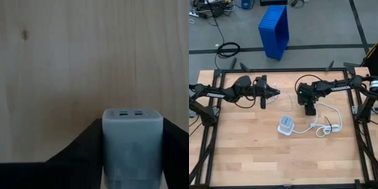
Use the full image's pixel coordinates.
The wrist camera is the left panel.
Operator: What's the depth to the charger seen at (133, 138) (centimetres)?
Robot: 7.9 centimetres.
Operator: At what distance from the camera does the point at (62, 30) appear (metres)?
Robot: 0.106 metres.
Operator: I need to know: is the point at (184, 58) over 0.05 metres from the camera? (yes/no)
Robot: Yes.
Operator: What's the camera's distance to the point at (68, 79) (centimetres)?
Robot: 10.9 centimetres.
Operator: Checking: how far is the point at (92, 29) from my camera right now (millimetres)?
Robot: 104 millimetres.
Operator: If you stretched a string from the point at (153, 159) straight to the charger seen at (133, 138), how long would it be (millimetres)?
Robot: 15 millimetres.
